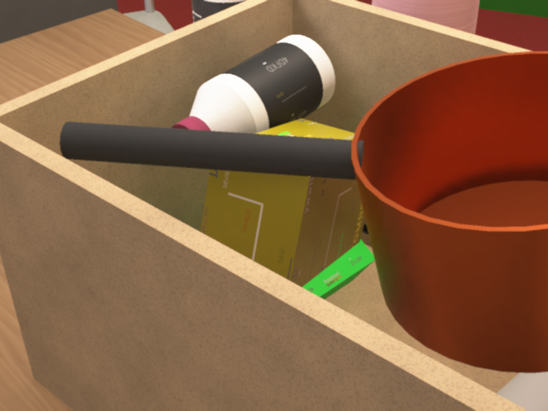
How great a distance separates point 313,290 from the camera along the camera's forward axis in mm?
606

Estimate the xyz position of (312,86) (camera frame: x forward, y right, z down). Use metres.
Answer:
(0.578, 0.028, -0.086)

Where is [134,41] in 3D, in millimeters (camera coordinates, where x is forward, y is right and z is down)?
(1108, -191, -226)

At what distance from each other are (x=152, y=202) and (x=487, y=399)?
0.37 m

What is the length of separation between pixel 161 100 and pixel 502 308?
0.30 meters

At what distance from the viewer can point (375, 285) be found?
26.77 inches

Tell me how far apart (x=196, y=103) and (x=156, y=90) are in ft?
0.14

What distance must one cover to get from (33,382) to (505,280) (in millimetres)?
379

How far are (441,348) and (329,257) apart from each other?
126 millimetres

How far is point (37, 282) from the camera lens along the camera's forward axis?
51.5 centimetres

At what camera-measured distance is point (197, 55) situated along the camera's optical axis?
1.941ft

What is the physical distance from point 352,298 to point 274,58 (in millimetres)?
216

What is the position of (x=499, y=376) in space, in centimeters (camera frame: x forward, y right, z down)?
(59.4, 16.7, 12.6)

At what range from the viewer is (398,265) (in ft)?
1.35

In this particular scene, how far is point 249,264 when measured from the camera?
363 millimetres

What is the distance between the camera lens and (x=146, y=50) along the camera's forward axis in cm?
55.5

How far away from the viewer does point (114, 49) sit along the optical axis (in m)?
1.09

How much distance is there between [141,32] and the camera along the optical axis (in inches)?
44.62
